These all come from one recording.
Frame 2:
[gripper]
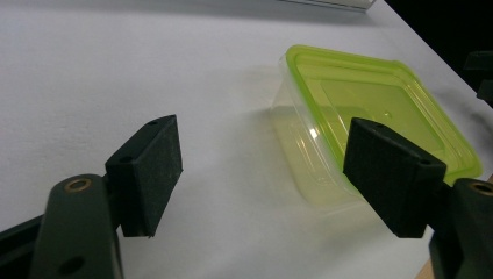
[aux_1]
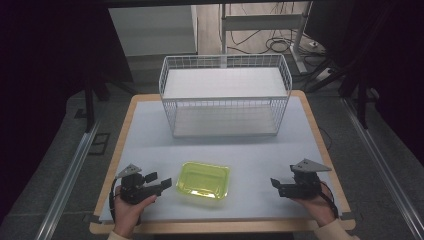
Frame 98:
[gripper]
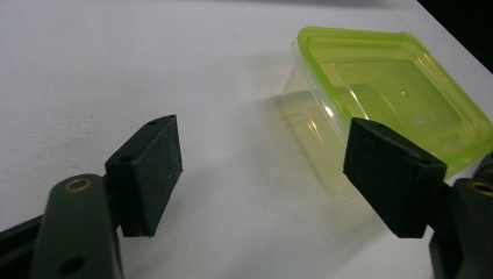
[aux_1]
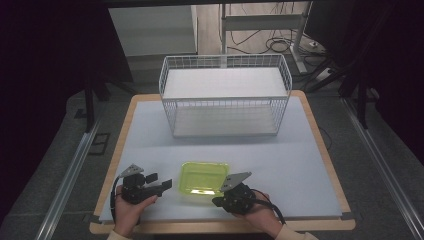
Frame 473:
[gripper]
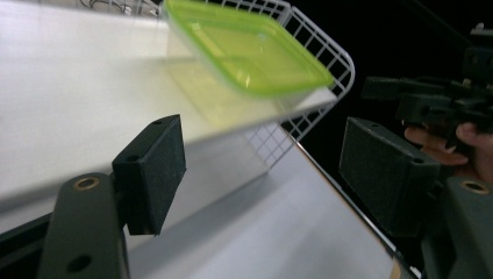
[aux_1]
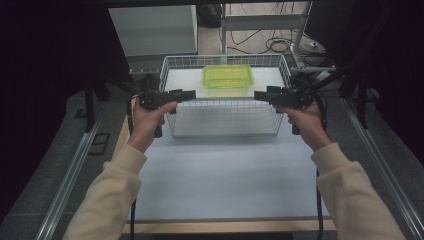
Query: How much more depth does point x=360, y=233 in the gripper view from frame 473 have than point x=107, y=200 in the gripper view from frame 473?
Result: 18 inches
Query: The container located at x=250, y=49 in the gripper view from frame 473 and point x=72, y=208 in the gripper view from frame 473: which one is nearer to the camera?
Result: point x=72, y=208 in the gripper view from frame 473
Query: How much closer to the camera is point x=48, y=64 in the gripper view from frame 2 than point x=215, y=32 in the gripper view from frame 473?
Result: 3 inches
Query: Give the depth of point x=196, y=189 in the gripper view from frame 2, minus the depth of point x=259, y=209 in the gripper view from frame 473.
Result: -11 inches
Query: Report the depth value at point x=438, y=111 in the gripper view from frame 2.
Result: 8 inches
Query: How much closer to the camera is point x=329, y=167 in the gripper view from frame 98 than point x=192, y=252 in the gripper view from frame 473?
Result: 6 inches
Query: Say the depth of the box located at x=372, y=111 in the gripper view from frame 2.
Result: 7 inches
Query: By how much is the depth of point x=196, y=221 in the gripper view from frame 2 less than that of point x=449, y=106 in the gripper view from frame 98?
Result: 3 inches
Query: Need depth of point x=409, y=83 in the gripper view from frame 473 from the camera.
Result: 11 inches
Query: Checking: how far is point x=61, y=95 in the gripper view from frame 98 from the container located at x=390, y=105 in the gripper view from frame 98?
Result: 8 inches
